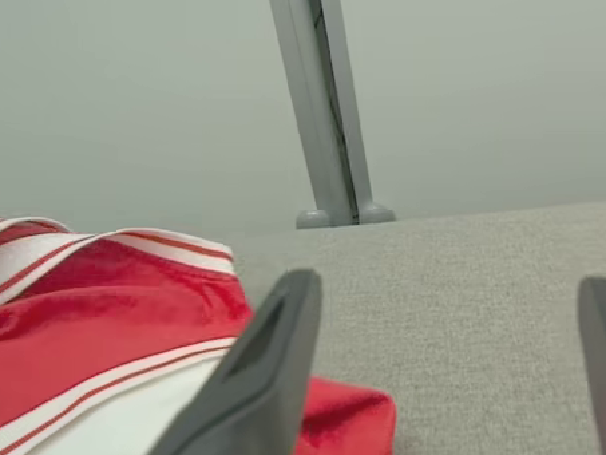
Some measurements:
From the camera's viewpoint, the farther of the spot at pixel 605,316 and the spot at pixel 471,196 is the spot at pixel 471,196.
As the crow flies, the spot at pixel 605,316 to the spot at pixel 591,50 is 58.2 centimetres.
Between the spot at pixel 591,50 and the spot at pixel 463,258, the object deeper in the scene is the spot at pixel 591,50.
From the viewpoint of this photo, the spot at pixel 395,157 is 68.7 centimetres away.
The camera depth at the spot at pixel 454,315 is 29.9 centimetres.
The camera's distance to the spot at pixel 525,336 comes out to 27.4 centimetres.
